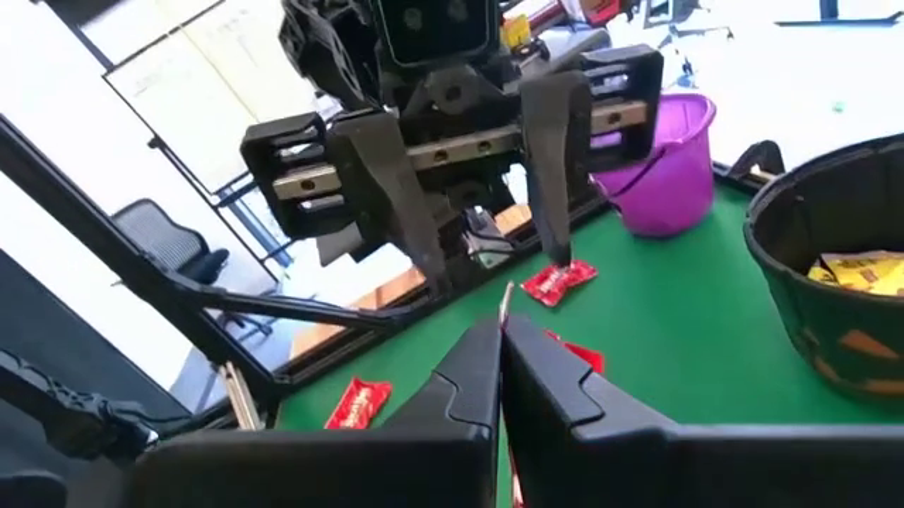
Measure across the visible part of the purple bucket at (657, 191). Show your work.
Physical size ≈ 14.5 cm
Opposite edges: (624, 223), (709, 126)
Size in the image = √((709 - 624)² + (223 - 126)²) = 129 px
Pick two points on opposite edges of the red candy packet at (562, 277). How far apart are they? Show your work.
Physical size ≈ 8.3 cm
Opposite edges: (534, 297), (585, 262)
Size in the image = √((585 - 534)² + (297 - 262)²) = 62 px
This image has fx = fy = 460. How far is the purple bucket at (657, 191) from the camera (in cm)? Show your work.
Distance = focal length · physical size / size in the image = 460 · 14.5 / 129 = 51.7 cm
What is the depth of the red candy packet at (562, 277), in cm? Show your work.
Distance = focal length · physical size / size in the image = 460 · 8.3 / 62 = 61.6 cm
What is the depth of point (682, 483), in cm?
3.5
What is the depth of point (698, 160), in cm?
50.3
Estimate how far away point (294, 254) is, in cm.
359.5
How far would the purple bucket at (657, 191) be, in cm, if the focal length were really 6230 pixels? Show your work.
Distance = focal length · physical size / size in the image = 6230 · 14.5 / 129 = 700.3 cm
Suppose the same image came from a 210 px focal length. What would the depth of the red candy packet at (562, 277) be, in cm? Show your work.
Distance = focal length · physical size / size in the image = 210 · 8.3 / 62 = 28.1 cm
